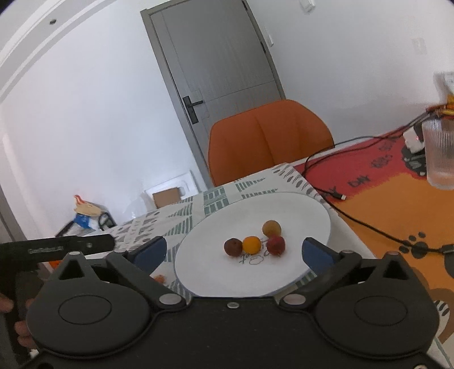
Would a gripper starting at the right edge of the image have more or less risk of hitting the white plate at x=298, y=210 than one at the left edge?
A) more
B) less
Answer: A
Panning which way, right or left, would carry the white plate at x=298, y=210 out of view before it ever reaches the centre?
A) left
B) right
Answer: A
